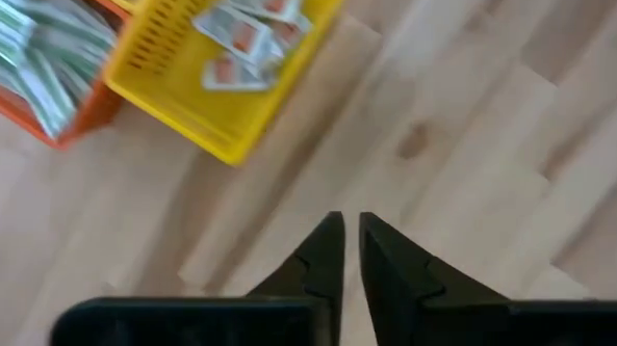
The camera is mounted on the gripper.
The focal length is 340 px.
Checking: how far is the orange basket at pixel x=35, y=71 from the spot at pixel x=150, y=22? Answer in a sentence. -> In the real scene, the orange basket at pixel x=35, y=71 and the spot at pixel x=150, y=22 are separated by 9.7 centimetres, point to point.
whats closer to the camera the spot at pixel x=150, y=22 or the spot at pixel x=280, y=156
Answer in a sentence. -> Between the spot at pixel x=150, y=22 and the spot at pixel x=280, y=156, the lens is nearest to the spot at pixel x=150, y=22.
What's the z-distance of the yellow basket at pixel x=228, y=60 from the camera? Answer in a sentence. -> The distance from the camera to the yellow basket at pixel x=228, y=60 is 28.4 centimetres.
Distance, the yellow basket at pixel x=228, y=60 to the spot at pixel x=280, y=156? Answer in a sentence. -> The spot at pixel x=280, y=156 lies at a distance from the yellow basket at pixel x=228, y=60 of about 9.1 centimetres.
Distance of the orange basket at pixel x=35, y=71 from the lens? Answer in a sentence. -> As far as I can tell, the orange basket at pixel x=35, y=71 is 25.6 centimetres from the camera.
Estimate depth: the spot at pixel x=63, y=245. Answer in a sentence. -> The z-distance from the camera to the spot at pixel x=63, y=245 is 33.1 centimetres.
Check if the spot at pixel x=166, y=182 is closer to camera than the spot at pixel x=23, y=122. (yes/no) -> No.
